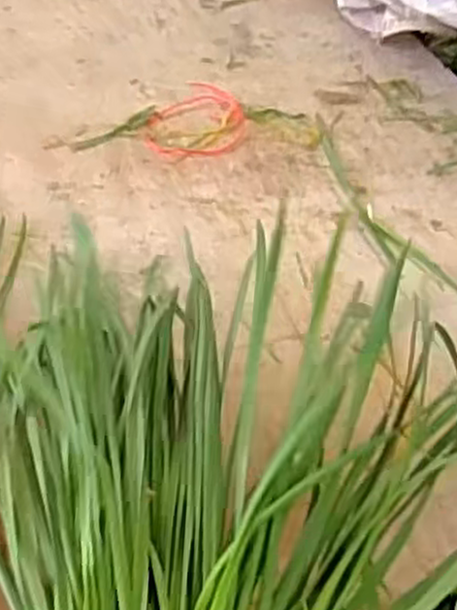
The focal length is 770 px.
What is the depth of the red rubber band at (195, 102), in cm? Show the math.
Opposite edges: (148, 120), (246, 120)
Actual span ≈ 10.2 cm
Span in pixels = 246 − 148 = 98 px
Depth = focal length × actual span ÷ span in pixels = 770 × 10.2 ÷ 98 = 80.1 cm
